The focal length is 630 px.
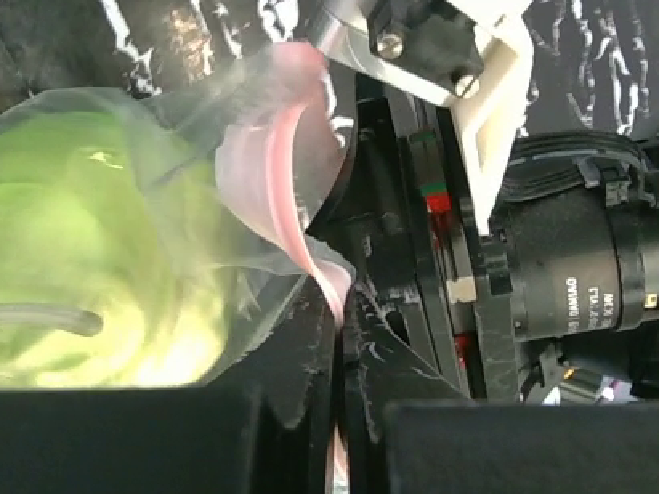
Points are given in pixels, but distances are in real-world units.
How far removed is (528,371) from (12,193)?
14.30 inches

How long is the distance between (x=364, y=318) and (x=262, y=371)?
0.095 ft

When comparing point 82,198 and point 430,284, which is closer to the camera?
point 430,284

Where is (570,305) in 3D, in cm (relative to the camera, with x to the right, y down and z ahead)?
(6.9, 1.7, 17.7)

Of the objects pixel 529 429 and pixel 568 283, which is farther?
pixel 568 283

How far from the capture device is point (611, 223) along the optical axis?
17.2cm

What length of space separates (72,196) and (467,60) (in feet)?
0.403

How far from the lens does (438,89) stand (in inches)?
5.25

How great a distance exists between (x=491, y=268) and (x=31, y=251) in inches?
4.99

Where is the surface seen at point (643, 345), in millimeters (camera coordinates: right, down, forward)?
(204, 64, 400)

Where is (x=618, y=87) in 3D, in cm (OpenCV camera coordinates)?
(23.1, -12.7, 48.2)

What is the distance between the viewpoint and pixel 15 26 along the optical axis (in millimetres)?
222

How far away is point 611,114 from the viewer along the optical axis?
0.483 metres

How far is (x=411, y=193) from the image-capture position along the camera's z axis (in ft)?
0.539

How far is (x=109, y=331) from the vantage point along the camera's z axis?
184 millimetres

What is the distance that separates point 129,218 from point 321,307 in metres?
0.096

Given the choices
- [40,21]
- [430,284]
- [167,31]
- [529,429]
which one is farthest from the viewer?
[167,31]

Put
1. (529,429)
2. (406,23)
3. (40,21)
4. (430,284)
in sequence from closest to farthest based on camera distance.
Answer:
1. (529,429)
2. (406,23)
3. (430,284)
4. (40,21)

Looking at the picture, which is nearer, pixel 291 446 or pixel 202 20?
pixel 291 446

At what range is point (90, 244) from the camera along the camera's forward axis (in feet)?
0.605

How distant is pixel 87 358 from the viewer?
18.3 cm

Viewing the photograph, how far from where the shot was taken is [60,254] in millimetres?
181
